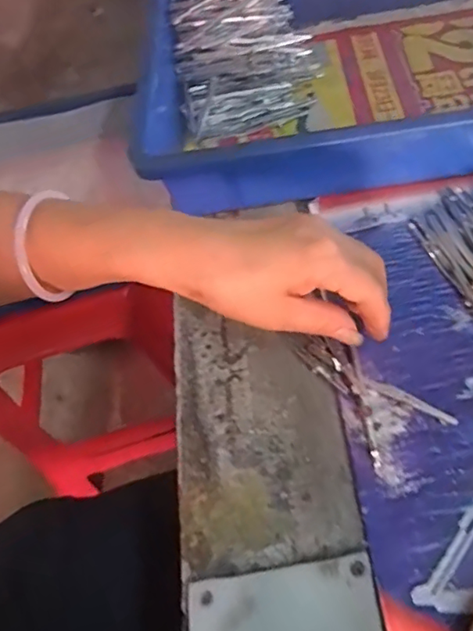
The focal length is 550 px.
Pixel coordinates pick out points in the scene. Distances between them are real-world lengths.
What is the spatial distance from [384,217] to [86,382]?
0.915 metres

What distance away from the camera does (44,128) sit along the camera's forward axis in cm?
77.1

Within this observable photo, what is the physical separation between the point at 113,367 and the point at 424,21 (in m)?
0.902

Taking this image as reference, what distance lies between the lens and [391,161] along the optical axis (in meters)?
0.398

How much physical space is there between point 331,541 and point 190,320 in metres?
0.172

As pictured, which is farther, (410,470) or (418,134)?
(418,134)

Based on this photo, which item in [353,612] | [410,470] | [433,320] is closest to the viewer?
[353,612]

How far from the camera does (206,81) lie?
1.618 feet

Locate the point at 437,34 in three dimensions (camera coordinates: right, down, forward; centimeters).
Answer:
(21.0, -29.6, 51.1)

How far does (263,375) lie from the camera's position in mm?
372

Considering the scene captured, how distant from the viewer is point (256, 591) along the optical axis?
309 mm

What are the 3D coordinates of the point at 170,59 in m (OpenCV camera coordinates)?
(-0.062, -0.245, 0.501)

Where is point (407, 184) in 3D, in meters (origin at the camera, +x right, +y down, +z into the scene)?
(0.140, -0.108, 0.421)

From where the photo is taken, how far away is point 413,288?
380mm

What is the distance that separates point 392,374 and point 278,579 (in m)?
0.132

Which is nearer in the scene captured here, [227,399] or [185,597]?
[185,597]

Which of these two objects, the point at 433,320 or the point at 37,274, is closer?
the point at 37,274

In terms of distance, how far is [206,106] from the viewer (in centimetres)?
49.0

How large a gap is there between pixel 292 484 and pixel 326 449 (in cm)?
2.8

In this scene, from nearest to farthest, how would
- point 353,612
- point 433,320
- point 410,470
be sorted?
point 353,612
point 410,470
point 433,320

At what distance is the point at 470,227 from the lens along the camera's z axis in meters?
0.374

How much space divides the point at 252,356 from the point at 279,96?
0.261 metres

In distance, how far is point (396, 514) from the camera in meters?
0.314
